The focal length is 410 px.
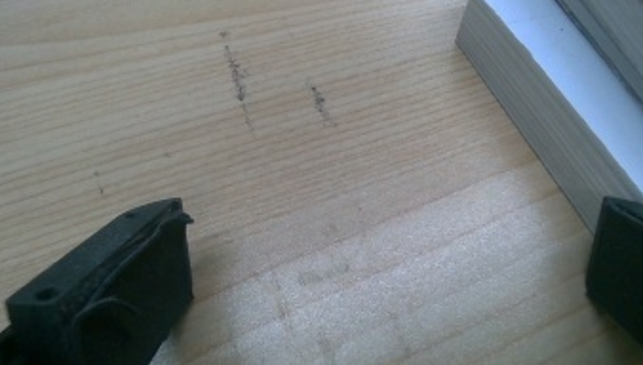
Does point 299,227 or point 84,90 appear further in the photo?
point 84,90

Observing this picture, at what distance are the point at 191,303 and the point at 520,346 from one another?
0.076 metres

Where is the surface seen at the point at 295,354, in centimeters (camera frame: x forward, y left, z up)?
(9.1, 0.6, -3.8)

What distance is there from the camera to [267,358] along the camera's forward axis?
91 millimetres

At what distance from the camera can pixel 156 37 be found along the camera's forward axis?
138 millimetres

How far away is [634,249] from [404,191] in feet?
0.170

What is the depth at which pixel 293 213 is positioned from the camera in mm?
107

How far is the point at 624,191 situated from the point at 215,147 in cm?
10.1

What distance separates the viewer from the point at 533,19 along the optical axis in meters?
0.106

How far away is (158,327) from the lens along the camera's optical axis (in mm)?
77

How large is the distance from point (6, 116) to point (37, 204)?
3.4 cm

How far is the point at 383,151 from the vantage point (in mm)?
114

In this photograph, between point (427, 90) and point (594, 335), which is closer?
point (594, 335)

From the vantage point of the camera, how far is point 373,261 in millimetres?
100

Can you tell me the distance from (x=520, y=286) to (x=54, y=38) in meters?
0.160

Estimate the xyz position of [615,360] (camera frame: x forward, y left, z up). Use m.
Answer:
(0.086, -0.065, -0.039)

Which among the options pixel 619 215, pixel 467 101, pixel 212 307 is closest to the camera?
pixel 619 215

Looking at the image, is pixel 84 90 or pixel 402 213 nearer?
pixel 402 213

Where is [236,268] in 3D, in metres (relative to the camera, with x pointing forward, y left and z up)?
(0.101, 0.020, -0.021)

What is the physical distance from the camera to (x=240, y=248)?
10.4 centimetres

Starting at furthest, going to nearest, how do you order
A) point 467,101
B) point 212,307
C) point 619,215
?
1. point 467,101
2. point 212,307
3. point 619,215

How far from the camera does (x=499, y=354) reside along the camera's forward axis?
0.088 m

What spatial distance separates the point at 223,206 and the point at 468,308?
6.6cm
